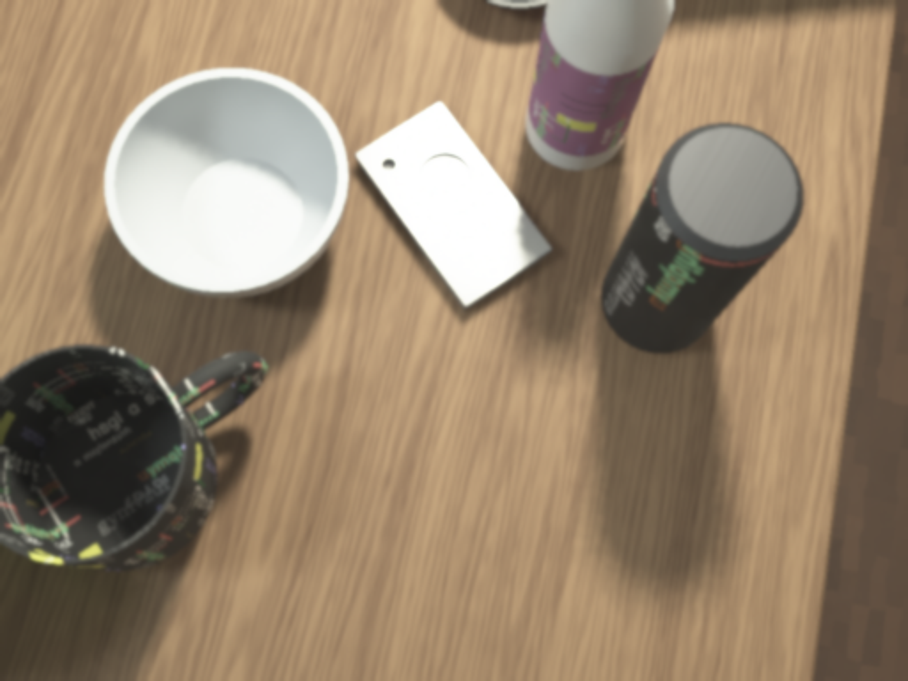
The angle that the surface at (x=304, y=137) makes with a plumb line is 27°.
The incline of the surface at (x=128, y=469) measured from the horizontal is 0°.
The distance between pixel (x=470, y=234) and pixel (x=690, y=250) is 14.7 centimetres.
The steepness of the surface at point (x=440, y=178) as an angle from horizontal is 0°.
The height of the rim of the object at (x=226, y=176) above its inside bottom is 4.2 centimetres.
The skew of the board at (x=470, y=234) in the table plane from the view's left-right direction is 55°.
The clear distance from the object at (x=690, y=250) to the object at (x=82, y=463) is 15.2 centimetres.
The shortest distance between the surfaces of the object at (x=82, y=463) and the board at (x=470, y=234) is 9.4 centimetres.
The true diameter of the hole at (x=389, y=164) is 0.8 centimetres.
